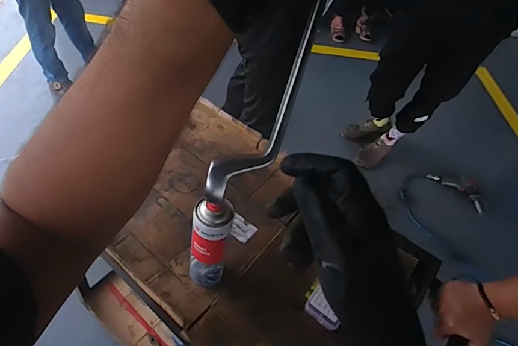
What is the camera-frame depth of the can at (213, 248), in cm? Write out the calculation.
Edges: (214, 202), (208, 287)
Physical size parallel to the image plane ≈ 14.8 cm
Size in the image = √((214 - 208)² + (287 - 202)²) = 85 px
Focal length ≈ 370 px
Depth = focal length × physical size / size in the image = 370 × 14.8 / 85 = 64.4 cm
